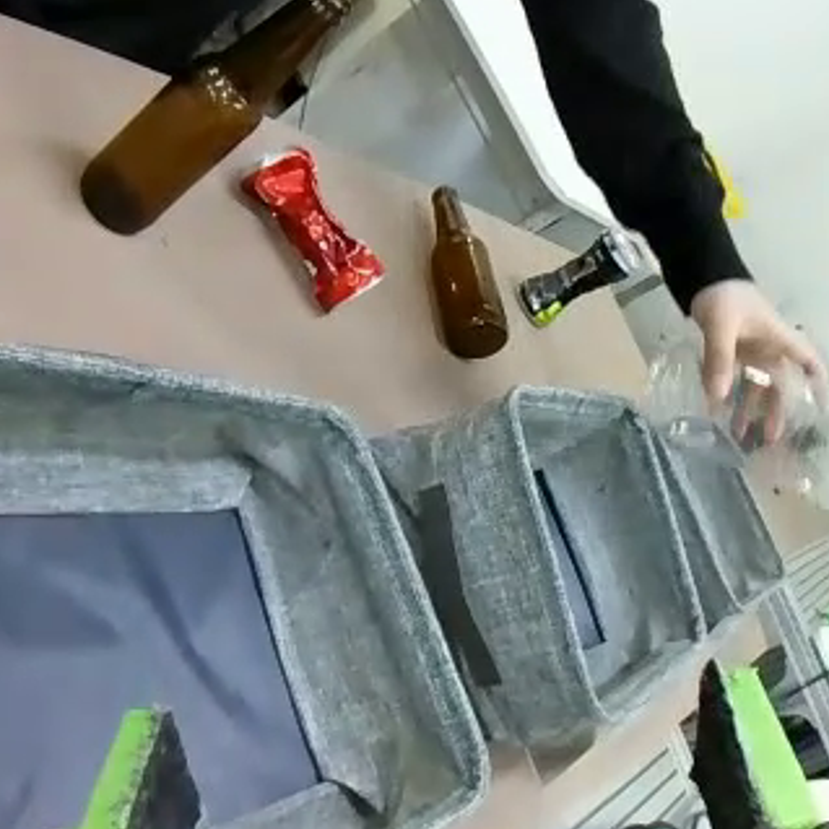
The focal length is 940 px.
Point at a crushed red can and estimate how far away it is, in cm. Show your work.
Location: (344, 266)
Endpoints: (270, 156), (357, 295)
Size in the image = √((357 - 270)² + (295 - 156)²) = 164 px
True size ≈ 11.9 cm
Distance = focal length · true size / size in the image = 940 · 11.9 / 164 = 68.2 cm
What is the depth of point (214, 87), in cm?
47.1
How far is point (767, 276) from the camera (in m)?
3.523
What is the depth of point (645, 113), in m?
0.686
